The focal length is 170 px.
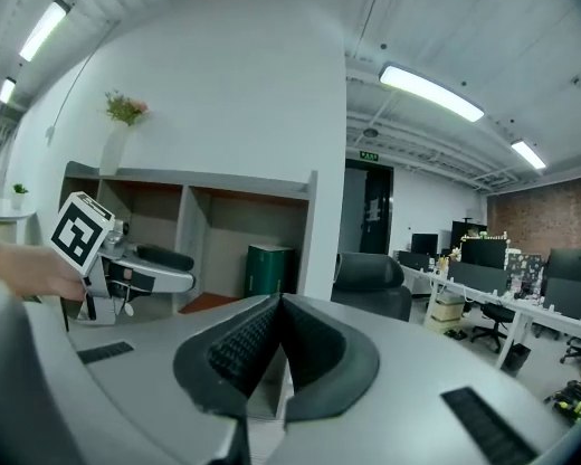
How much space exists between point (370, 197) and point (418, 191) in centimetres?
109.9

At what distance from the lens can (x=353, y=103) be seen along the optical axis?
1.79 meters

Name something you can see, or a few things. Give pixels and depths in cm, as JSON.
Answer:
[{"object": "pack", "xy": [268, 267], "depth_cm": 34.7}]

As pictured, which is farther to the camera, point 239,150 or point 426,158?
point 426,158

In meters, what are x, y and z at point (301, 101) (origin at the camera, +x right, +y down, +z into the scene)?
(0.037, -0.409, 0.437)

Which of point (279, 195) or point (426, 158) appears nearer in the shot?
point (279, 195)

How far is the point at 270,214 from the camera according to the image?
0.44 metres

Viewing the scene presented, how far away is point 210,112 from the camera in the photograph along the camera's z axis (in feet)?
1.41

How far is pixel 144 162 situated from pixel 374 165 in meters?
3.88

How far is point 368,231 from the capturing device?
3.64 m

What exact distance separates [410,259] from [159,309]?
340.3 cm

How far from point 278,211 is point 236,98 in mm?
398

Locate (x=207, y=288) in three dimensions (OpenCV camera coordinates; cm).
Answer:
(-23.6, 16.6, 44.7)

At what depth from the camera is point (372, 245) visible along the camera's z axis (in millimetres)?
3517

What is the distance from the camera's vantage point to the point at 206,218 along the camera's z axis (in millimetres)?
410

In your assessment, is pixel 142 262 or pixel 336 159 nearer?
pixel 142 262

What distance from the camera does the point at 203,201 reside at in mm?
383

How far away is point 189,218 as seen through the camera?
33.0 cm
